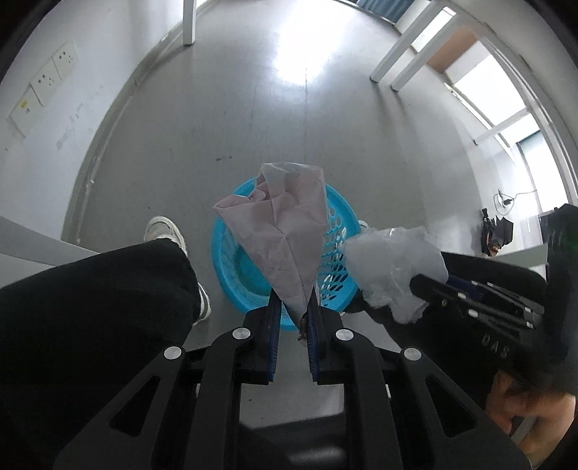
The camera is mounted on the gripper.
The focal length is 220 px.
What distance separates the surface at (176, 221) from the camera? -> Maybe 54.5 cm.
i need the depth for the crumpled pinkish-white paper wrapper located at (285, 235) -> Roughly 10.0 cm from the viewpoint.
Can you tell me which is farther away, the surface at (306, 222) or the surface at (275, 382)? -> The surface at (275, 382) is further.
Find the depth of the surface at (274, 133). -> 68.7 cm.
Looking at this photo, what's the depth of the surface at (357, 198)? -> Roughly 72.2 cm from the viewpoint.
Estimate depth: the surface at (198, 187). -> The camera is 58.1 cm from the surface at (198, 187).
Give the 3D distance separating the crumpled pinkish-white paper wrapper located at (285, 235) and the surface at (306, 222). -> Somewhere around 1.2 cm.
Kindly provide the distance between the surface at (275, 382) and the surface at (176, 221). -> Estimated: 51.7 cm.
